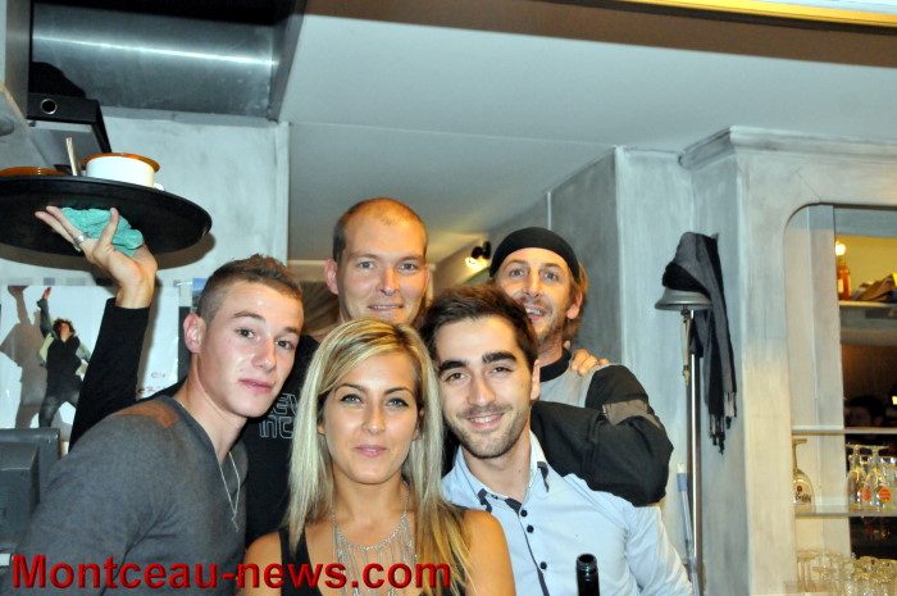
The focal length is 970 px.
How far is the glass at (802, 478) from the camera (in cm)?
240.0
